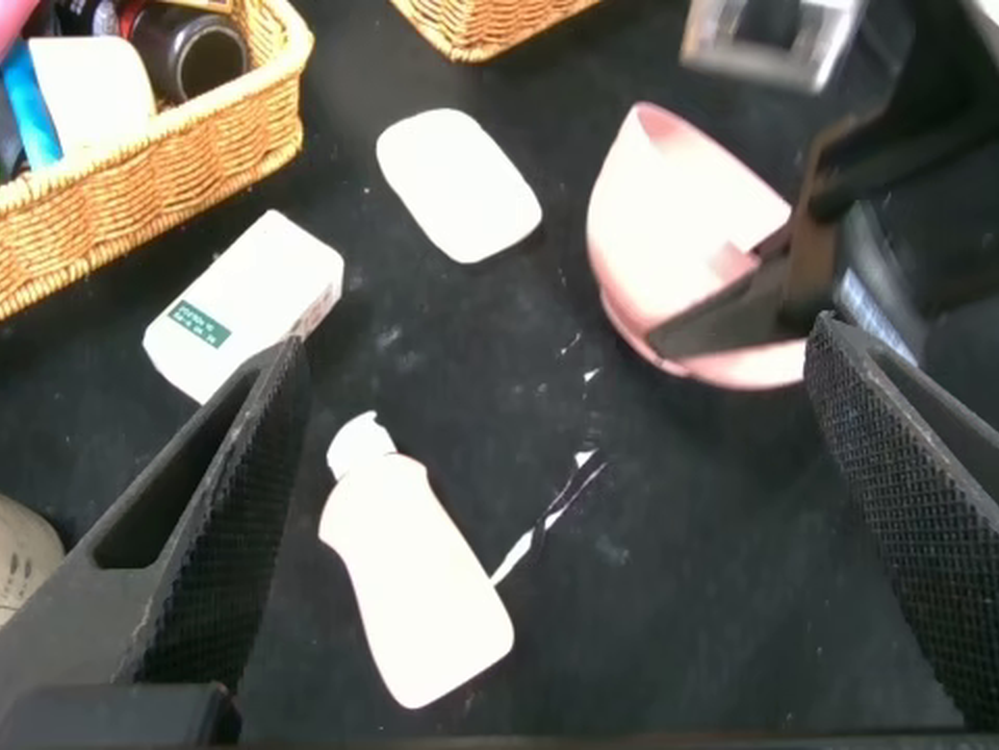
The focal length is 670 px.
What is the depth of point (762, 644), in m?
0.32
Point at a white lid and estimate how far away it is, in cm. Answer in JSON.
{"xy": [361, 444], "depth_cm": 28.6}
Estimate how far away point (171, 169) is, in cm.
29.1
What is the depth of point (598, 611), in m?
0.30
